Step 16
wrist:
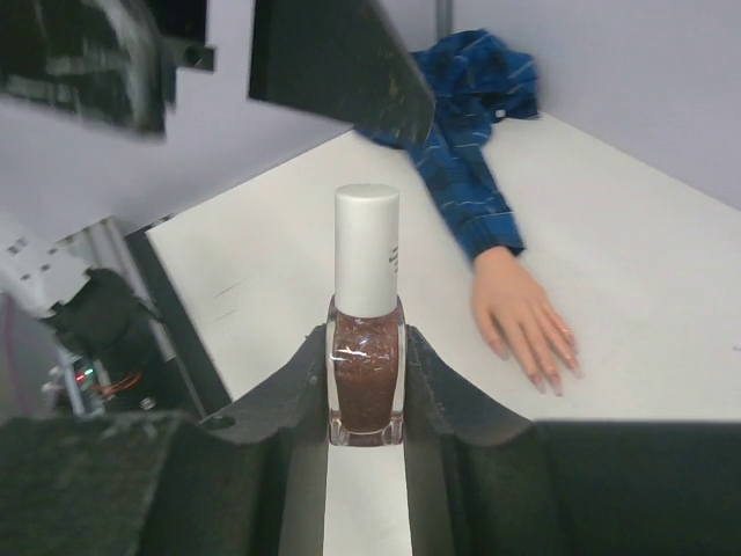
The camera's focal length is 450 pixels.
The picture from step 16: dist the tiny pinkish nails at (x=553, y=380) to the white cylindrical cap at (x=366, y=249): 443 mm
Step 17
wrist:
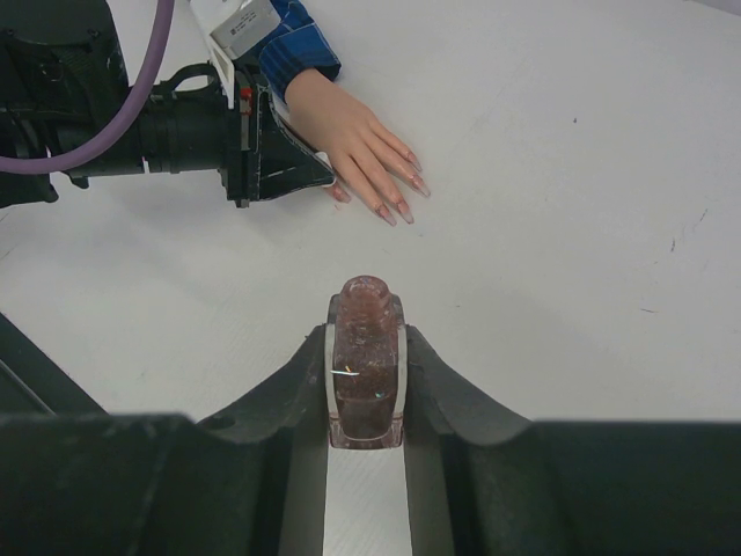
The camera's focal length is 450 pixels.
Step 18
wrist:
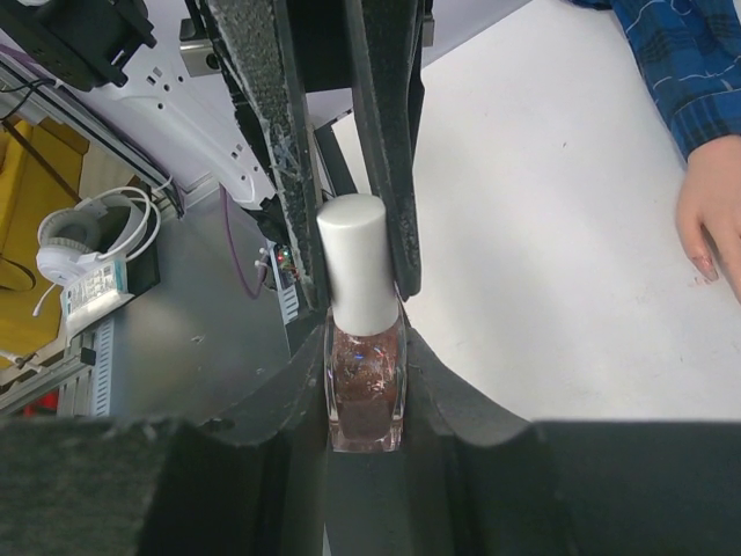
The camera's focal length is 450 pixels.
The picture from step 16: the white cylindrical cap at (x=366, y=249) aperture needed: 16 mm
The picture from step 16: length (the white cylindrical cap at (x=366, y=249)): 34 mm
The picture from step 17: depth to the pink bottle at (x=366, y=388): 111 mm
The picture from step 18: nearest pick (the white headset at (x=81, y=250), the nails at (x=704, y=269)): The nails
